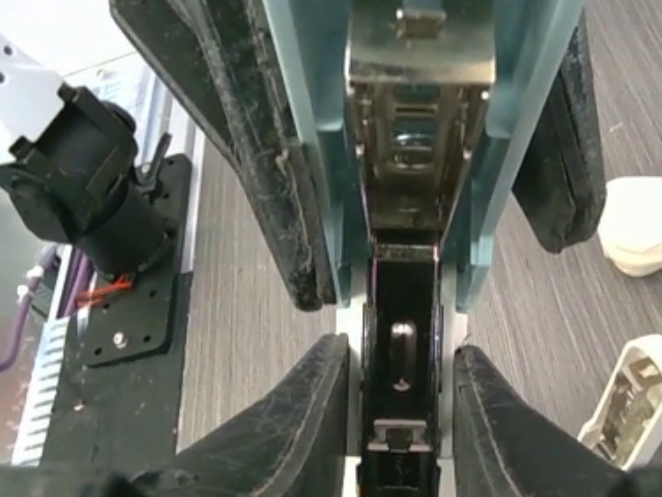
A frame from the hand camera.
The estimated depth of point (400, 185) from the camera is 0.10 m.
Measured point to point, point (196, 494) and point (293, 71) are 0.04 m apart.
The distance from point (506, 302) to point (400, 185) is 0.34 m.
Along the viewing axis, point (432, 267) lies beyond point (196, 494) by 0.06 m.
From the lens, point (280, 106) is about 0.09 m away.
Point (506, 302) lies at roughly 0.42 m from the camera.
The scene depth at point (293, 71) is 0.08 m.
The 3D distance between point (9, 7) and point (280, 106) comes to 0.78 m.
